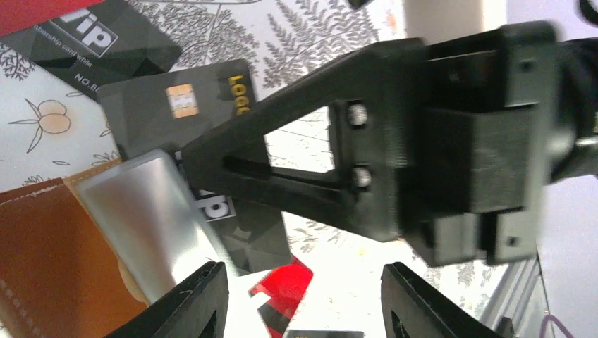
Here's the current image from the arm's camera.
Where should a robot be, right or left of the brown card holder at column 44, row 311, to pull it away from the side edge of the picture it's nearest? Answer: Right
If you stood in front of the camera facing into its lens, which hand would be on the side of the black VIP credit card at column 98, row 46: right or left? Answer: Right
